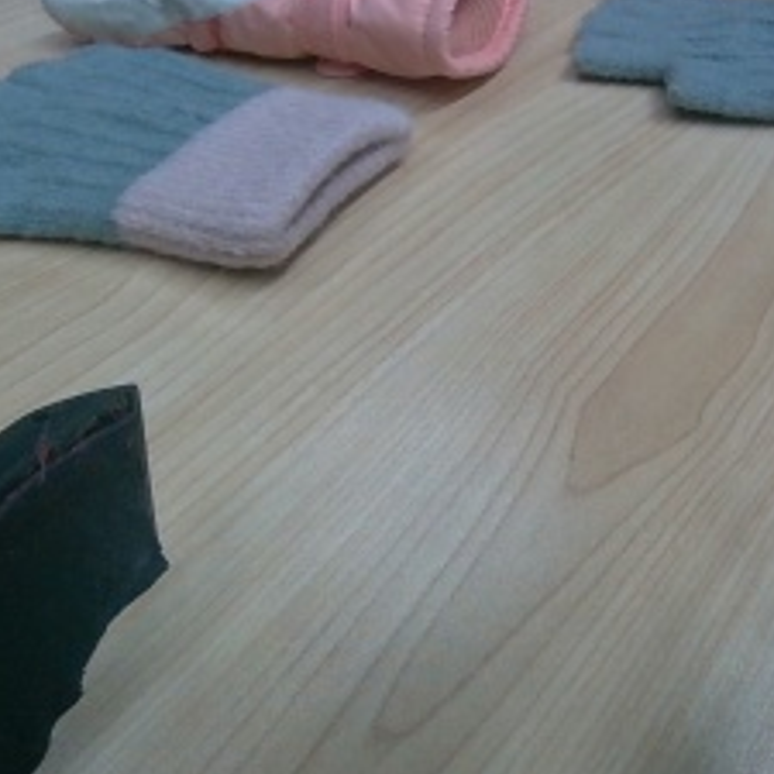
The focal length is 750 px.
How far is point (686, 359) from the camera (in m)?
0.174
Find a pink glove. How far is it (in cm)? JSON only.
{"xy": [397, 25], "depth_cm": 24.9}
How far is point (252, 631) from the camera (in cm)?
12.9
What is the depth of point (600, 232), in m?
0.210
